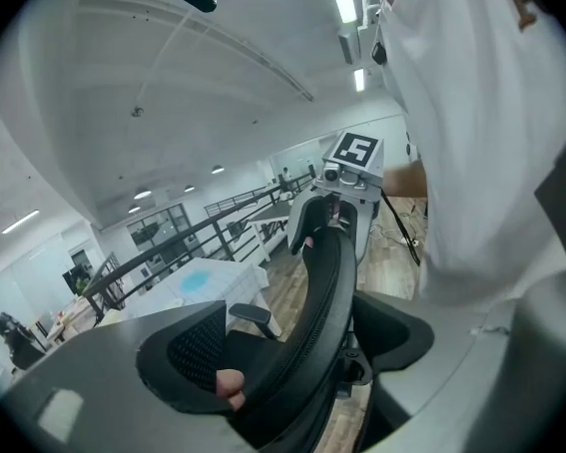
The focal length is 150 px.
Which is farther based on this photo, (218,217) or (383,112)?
(383,112)

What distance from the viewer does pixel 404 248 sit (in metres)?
1.759

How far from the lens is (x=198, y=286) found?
0.958 m

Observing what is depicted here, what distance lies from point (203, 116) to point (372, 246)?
527.4cm

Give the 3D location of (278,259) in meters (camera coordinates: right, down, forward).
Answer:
(-0.090, 0.605, 2.698)

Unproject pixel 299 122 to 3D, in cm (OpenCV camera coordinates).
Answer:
(63.9, -398.9, 503.5)

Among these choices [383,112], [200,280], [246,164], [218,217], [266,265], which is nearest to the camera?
[200,280]

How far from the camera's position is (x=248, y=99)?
3.580m

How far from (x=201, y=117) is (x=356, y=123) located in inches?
198.58

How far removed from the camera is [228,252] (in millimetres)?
2243

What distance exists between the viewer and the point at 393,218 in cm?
260.8

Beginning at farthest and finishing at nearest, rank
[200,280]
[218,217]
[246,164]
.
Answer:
[246,164], [218,217], [200,280]

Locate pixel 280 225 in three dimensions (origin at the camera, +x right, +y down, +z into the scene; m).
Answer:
(-0.073, -0.035, 3.709)

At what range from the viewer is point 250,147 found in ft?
19.817

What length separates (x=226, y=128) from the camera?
4.732 m

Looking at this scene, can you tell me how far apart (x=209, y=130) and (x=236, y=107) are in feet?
4.193

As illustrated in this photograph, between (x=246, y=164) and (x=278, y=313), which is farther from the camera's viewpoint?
(x=246, y=164)

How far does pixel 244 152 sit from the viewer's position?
20.293 ft

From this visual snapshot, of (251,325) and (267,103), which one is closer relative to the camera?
(251,325)

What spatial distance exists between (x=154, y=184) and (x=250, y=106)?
5.221 m

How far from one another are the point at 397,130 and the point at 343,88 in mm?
2353

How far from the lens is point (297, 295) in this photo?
5.731 feet

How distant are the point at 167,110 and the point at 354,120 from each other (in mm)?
5641
